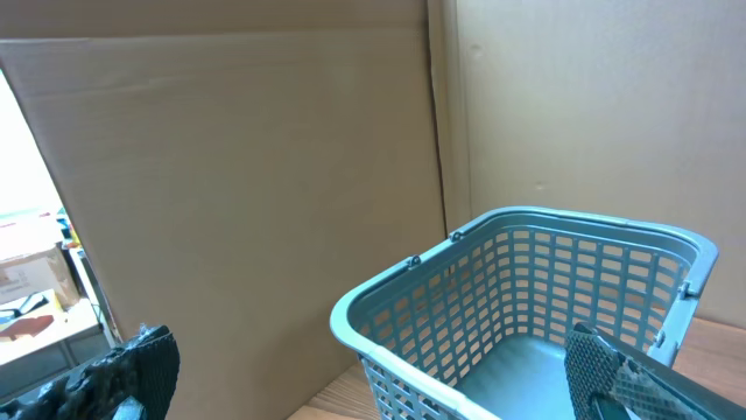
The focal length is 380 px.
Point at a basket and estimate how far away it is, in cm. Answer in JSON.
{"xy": [455, 324], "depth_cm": 62.9}
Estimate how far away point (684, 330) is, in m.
0.332
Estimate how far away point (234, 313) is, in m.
0.558
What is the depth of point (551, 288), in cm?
64.6
